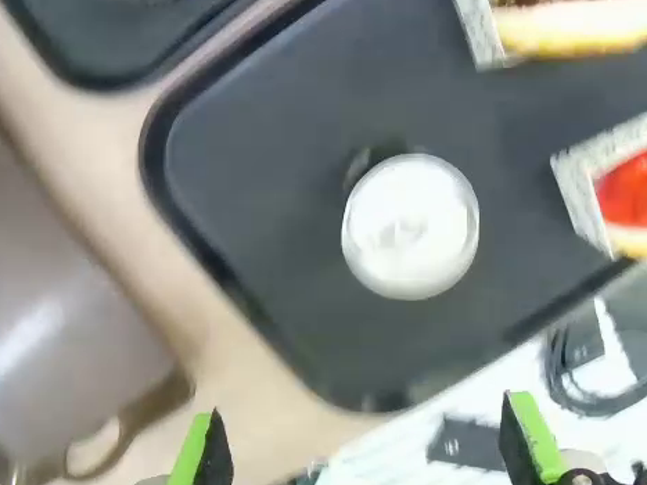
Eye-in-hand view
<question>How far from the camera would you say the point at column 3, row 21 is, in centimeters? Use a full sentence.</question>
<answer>The z-distance from the camera to the point at column 3, row 21 is 27.1 cm.</answer>
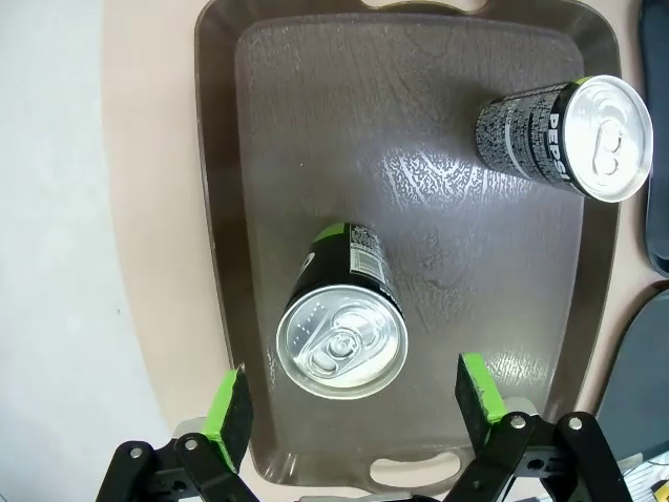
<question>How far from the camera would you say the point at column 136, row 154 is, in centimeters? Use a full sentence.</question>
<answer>The z-distance from the camera to the point at column 136, row 154 is 24.3 cm.</answer>
